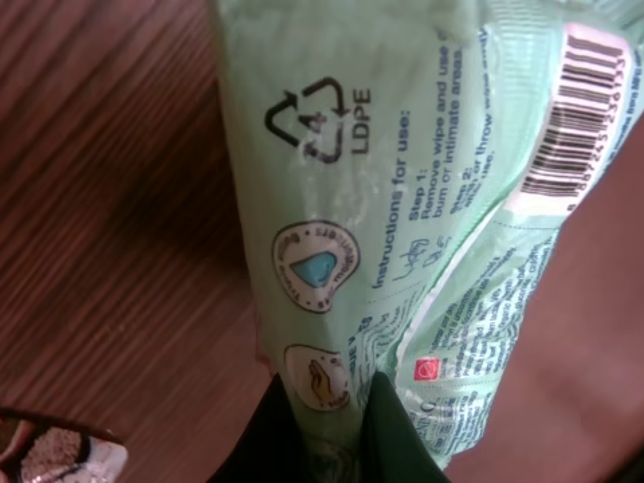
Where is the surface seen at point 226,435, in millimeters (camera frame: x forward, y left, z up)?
(173, 38, -77)

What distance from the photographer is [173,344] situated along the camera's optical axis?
153mm

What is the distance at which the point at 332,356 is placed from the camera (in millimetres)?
71

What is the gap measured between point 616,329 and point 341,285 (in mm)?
200

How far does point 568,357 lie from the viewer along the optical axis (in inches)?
8.12

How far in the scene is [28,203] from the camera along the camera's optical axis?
126mm

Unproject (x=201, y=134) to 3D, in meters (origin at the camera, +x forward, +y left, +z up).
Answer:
(0.131, 0.036, 0.032)

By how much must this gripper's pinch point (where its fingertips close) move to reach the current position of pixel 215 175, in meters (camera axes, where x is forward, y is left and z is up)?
(0.041, 0.033, 0.055)

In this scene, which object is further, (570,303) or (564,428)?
(564,428)

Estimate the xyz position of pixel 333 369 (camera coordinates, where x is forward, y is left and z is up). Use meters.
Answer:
(0.072, -0.002, -0.021)

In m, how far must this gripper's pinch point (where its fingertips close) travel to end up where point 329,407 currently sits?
0.023

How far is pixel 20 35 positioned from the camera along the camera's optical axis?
0.112 m

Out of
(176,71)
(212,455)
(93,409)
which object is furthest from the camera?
(212,455)

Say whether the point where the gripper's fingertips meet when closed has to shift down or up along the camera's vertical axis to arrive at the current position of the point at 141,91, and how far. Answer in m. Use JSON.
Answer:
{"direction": "up", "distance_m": 0.076}

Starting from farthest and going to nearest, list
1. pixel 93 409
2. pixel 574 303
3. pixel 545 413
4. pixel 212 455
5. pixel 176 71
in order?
1. pixel 545 413
2. pixel 574 303
3. pixel 212 455
4. pixel 93 409
5. pixel 176 71

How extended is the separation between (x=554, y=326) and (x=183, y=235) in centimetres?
16.6

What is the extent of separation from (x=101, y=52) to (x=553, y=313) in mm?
198

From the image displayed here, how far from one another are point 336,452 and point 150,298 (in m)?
0.093

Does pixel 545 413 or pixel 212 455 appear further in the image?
pixel 545 413

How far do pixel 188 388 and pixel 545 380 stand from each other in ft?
0.540

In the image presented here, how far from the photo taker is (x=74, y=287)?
0.138 metres

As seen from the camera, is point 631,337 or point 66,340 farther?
point 631,337

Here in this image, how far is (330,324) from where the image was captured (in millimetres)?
70

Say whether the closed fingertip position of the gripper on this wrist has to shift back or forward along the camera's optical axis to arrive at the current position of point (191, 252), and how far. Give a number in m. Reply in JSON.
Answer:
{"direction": "forward", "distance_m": 0.048}

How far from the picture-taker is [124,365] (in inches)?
5.95

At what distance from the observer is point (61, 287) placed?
137mm
